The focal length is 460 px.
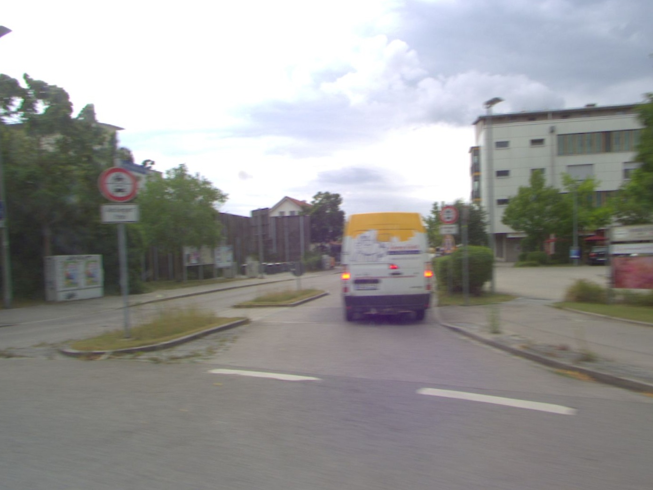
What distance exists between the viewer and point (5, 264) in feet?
60.7

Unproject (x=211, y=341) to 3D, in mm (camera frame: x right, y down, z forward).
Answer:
(-2086, 1692, 8526)

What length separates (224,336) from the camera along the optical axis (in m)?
8.89

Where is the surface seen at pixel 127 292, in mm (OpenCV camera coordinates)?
(-8207, 1925, 19699)

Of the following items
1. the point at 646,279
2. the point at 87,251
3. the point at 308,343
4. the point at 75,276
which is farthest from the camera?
the point at 87,251

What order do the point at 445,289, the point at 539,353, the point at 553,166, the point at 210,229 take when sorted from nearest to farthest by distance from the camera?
the point at 539,353, the point at 445,289, the point at 210,229, the point at 553,166

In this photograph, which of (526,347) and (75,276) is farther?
(75,276)

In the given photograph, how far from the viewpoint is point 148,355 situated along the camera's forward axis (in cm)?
724

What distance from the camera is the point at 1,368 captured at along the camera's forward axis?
6698 mm

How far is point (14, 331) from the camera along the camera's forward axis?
1082 centimetres

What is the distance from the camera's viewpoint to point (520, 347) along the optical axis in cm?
677

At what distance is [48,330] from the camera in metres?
10.7

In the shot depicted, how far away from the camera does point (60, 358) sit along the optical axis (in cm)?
727

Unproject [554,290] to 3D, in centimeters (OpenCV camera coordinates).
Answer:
(838, 161, 1634)

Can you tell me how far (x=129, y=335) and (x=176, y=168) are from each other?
69.6 feet

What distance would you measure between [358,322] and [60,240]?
14583 mm

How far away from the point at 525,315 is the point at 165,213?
67.1 ft

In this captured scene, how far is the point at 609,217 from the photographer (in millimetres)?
36241

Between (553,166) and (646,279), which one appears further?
(553,166)

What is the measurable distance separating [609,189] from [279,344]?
46.5 meters

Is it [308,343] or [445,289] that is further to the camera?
[445,289]

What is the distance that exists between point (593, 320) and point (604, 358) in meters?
3.39

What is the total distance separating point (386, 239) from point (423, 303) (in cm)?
159
